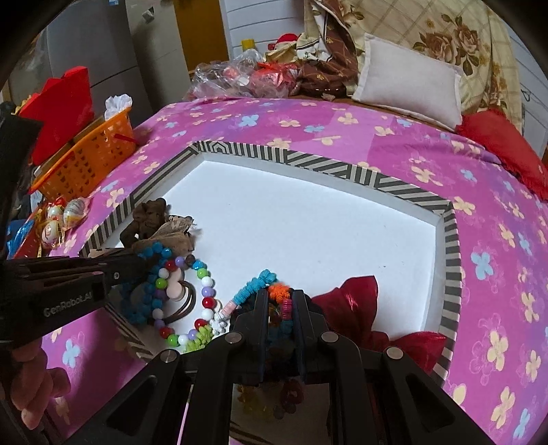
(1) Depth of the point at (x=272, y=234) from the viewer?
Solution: 18.8 cm
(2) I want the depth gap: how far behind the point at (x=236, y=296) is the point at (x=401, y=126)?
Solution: 19.6 cm
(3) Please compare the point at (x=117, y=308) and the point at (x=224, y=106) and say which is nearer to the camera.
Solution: the point at (x=117, y=308)
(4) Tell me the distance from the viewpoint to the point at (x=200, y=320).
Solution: 13.8 cm
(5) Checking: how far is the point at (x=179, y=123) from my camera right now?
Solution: 45.6 cm
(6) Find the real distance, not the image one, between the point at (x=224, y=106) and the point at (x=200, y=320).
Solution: 61.3 cm
